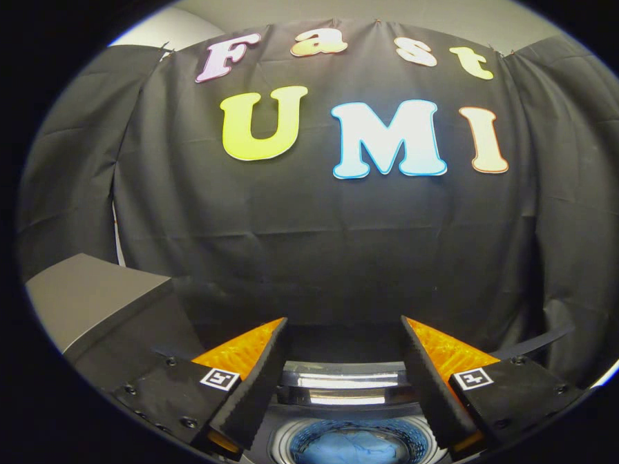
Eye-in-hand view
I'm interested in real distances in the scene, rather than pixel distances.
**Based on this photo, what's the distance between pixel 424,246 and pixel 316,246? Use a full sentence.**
The 3D distance between pixel 424,246 and pixel 316,246 comes to 0.34 m.

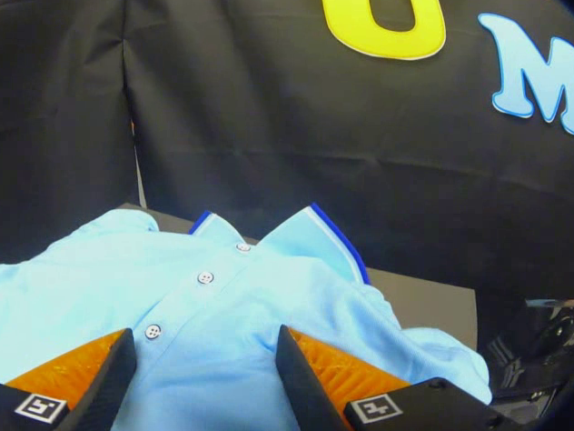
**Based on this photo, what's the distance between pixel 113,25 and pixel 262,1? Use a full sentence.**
The 3D distance between pixel 113,25 and pixel 262,1 comes to 0.37 m.

